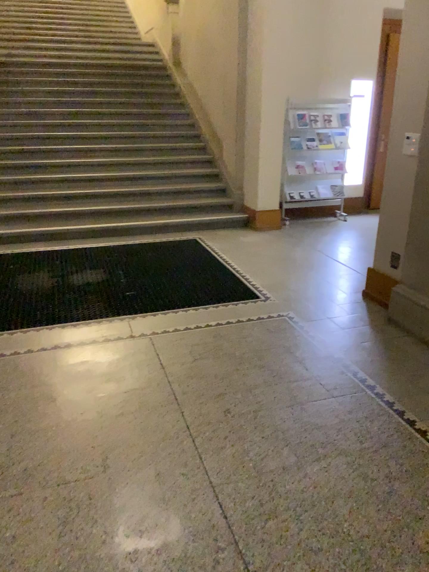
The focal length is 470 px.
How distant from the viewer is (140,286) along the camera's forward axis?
4066 millimetres

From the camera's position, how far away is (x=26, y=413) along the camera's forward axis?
2.38 metres

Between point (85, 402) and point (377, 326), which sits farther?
point (377, 326)

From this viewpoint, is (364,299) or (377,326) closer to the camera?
(377,326)

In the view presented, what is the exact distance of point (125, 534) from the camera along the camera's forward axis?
1.70 meters

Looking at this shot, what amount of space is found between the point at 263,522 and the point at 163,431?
26.8 inches

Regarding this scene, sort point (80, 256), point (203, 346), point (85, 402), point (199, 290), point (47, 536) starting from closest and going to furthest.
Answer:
point (47, 536)
point (85, 402)
point (203, 346)
point (199, 290)
point (80, 256)

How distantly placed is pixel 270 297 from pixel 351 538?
7.52 ft

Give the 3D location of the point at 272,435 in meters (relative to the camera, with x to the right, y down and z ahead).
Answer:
(0.28, 0.73, 2.21)

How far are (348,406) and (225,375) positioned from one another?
69 cm

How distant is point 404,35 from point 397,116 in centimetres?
51

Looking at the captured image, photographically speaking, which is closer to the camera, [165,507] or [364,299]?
[165,507]

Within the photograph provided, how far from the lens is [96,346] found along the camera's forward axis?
10.0 feet

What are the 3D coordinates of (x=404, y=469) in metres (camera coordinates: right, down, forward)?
(0.81, 0.80, 2.00)

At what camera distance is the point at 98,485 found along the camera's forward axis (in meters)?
1.92

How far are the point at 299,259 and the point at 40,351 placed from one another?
2.74 m

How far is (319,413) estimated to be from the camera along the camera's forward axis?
2375 millimetres

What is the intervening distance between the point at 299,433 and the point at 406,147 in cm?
209

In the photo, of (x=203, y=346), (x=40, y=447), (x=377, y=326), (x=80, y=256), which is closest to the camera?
(x=40, y=447)

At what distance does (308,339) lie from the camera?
3131 mm

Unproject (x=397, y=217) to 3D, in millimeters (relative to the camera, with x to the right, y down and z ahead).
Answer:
(1308, -447, 3355)

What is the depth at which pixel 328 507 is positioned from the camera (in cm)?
181

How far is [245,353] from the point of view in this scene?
116 inches
